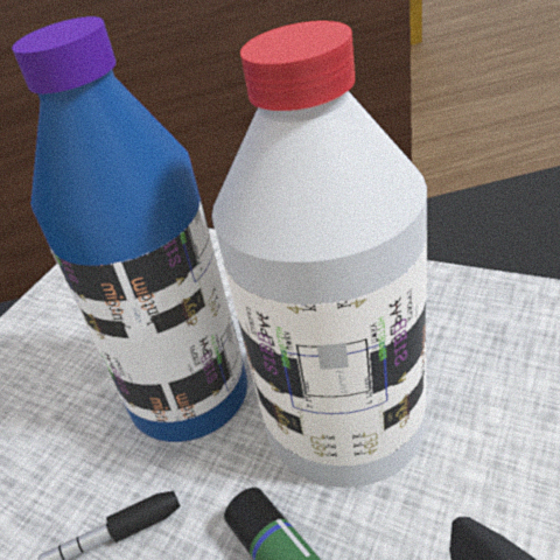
<question>For alignment with the plug located at (x=119, y=525), what lateral step should the arm take, in inches?</question>
<answer>Left 1.3 inches</answer>
<question>Move the end effector until it points at the bottle located at (x=131, y=237) — how far in each direction, sideways and vertical, in inches?</question>
<answer>Left 0.9 inches; up 1.6 inches</answer>
<question>The bottle located at (x=326, y=264): does the gripper go up or down in its camera picture to point straight at it?</question>
<answer>Up</answer>
<question>Compute the distance from the fingertips to the spot at (x=424, y=274). Answer in inches.</question>
<answer>4.9 inches</answer>
<question>sideways move needed to align with the bottle located at (x=326, y=264), in inches?</question>
<answer>Right 1.5 inches</answer>
